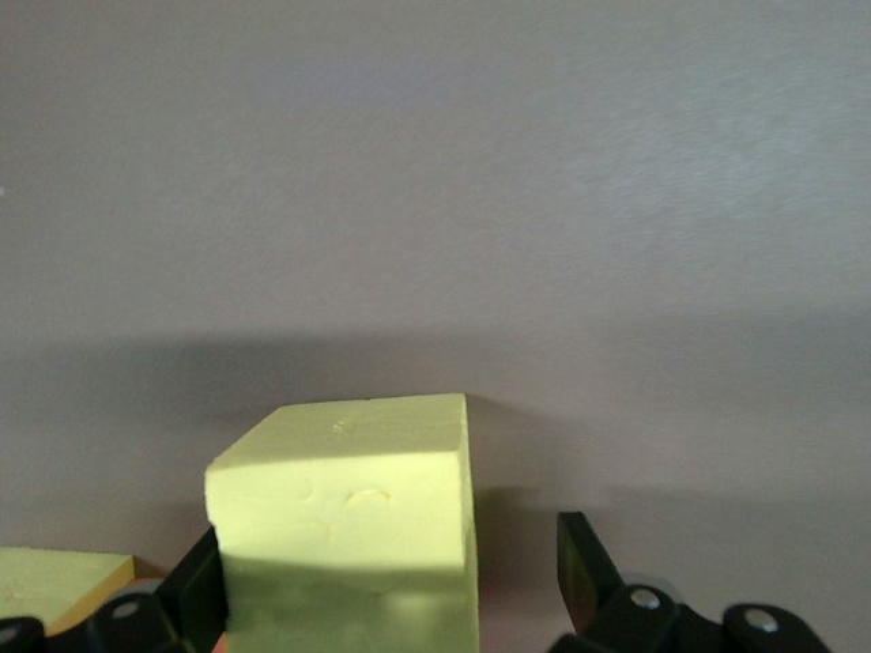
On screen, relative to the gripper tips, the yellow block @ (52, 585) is lower.
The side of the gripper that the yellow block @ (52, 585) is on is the left.
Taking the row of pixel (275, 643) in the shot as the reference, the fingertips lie above it.
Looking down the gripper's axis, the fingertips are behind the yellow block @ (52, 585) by 15mm.
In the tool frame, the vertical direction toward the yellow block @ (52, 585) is down.
